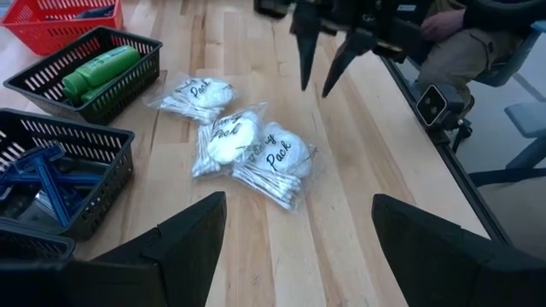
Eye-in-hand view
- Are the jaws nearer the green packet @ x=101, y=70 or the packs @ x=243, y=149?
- The packs
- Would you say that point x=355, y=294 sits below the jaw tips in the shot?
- Yes
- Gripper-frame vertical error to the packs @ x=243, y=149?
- 3.8 cm down
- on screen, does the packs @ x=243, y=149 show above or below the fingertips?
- Above
